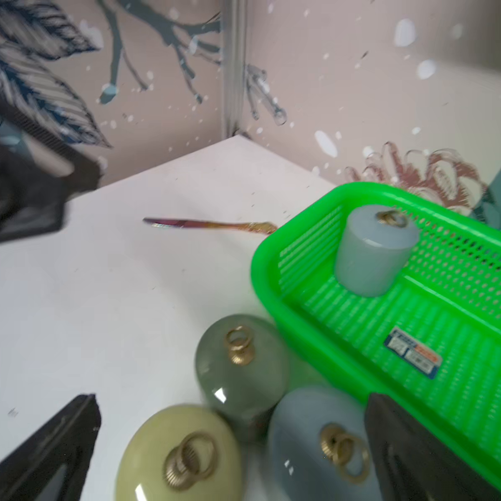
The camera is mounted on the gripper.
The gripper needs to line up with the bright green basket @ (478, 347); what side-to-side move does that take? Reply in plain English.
Maybe 29.0 cm to the right.
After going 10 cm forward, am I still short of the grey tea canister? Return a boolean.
true
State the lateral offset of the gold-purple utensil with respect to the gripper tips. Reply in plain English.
3.6 cm to the left.
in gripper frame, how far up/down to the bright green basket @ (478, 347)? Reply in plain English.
You'd move 15.6 cm down.
